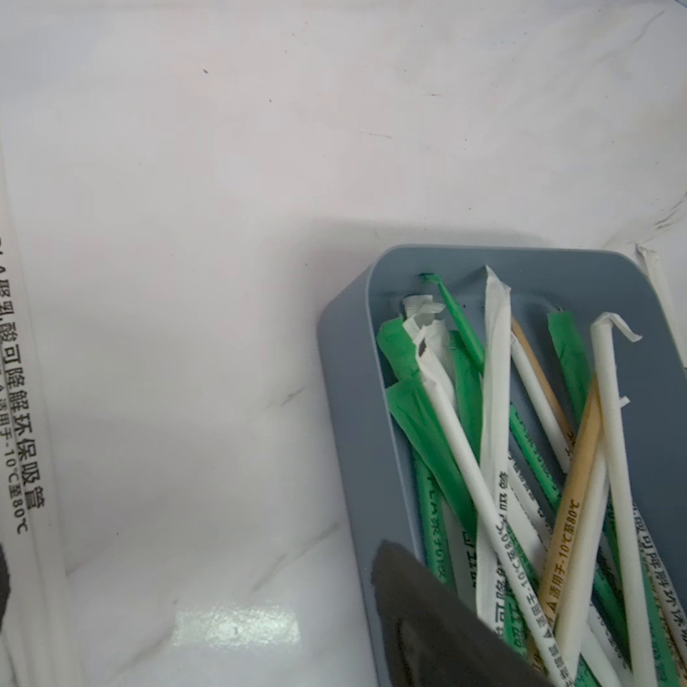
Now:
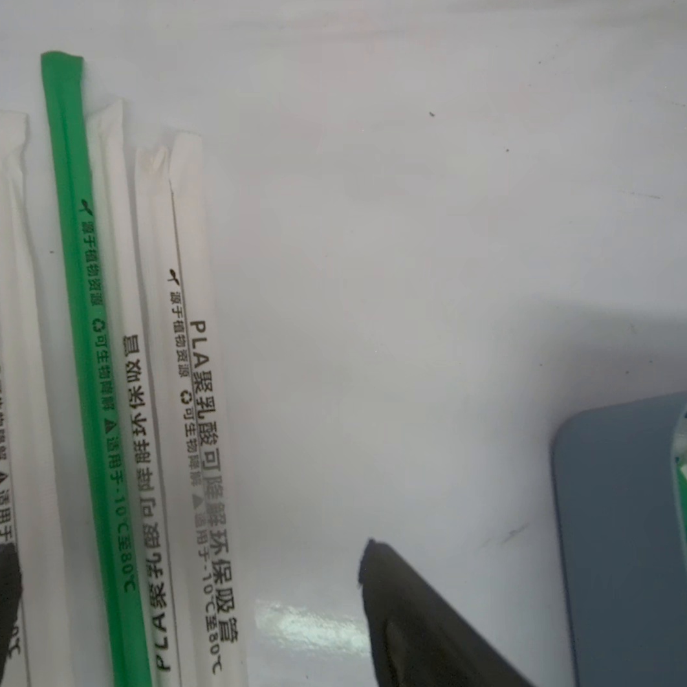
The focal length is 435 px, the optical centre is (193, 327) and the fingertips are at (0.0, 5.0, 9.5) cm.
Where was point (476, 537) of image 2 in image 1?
[260, 402]
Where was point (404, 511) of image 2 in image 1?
[197, 387]
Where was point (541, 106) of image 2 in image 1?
[295, 68]
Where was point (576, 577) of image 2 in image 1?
[338, 422]
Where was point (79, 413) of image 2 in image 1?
out of view
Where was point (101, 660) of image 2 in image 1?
out of view
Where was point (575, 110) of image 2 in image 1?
[322, 72]
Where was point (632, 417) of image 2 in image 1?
[353, 283]
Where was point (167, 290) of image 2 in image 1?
out of view
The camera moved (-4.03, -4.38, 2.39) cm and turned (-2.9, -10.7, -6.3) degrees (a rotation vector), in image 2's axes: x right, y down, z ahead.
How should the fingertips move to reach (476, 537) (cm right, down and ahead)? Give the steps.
Same point in image 1: (260, 402)
Lens distortion: small
Without the rotation = (260, 402) rotated by (2.9, 10.7, 6.3) degrees = (338, 394)
Disparity in y = 394 - 537 = -143 px
Pixels from centre = 394 - 327 = 67 px
Depth = (focal length · move down - pixels from centre · move ahead) / disparity = (435 · (-4.38) - 67 · 2.39) / (-143) = (-1905.3 - 160.13) / (-143) = -2065.43 / (-143) = 14.4 cm
Right of the camera ≈ 9.4 cm
Down from the camera ≈ 6.6 cm
From the fingertips = (right, down, depth) - fingertips = (9.4, 6.6, 14.4) - (0.0, 5.0, 9.5) = (9.4, 1.6, 4.9) cm
Between the fingers? no
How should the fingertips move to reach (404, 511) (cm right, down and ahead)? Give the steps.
Same point in image 1: (197, 387)
Lens distortion: small
Without the rotation = (197, 387) rotated by (2.9, 10.7, 6.3) degrees = (273, 370)
Disparity in y = 370 - 511 = -141 px
Pixels from centre = 370 - 327 = 43 px
Depth = (focal length · move down - pixels from centre · move ahead) / disparity = (435 · (-4.38) - 43 · 2.39) / (-141) = (-1905.3 - 102.77) / (-141) = -2008.07 / (-141) = 14.2 cm
Right of the camera ≈ 7.0 cm
Down from the camera ≈ 5.7 cm
From the fingertips = (right, down, depth) - fingertips = (7.0, 5.7, 14.2) - (0.0, 5.0, 9.5) = (7.0, 0.7, 4.7) cm
Between the fingers? no
